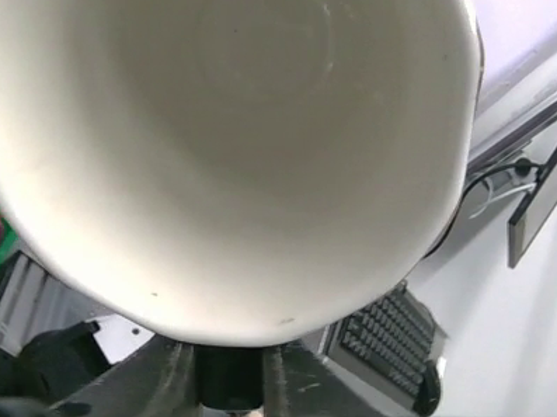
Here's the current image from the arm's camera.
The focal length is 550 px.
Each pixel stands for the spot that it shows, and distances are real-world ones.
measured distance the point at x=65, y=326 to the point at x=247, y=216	70 centimeters
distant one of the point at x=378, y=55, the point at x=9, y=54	the point at x=378, y=55
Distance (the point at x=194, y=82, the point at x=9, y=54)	4 centimeters
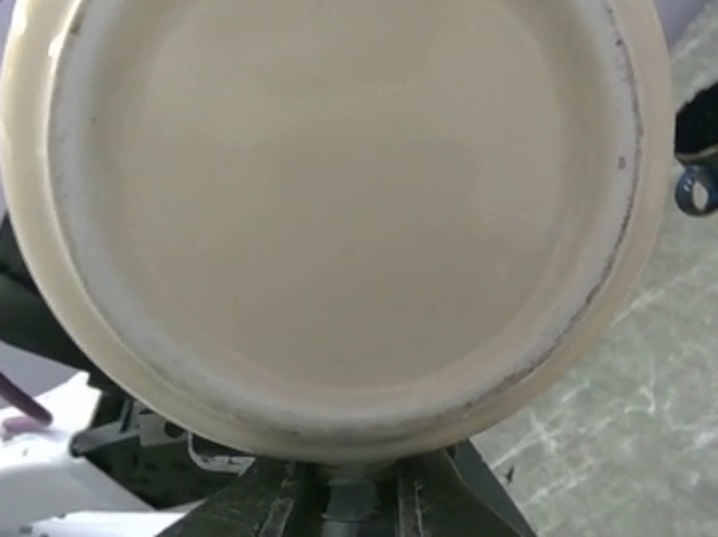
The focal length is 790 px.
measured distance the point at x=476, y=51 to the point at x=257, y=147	3 centimeters
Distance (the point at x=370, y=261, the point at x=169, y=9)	4 centimeters
